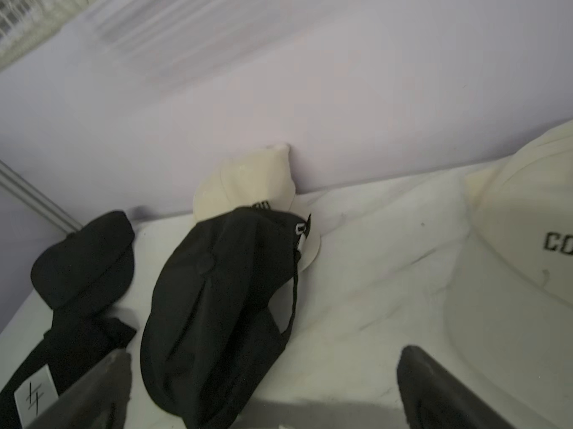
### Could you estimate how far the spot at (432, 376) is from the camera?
Roughly 84 mm from the viewpoint.

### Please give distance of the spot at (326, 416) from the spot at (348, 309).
Roughly 93 mm.

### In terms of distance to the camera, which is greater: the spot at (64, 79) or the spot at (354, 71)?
The spot at (64, 79), by depth.

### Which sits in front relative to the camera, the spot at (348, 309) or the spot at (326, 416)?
Going with the spot at (326, 416).

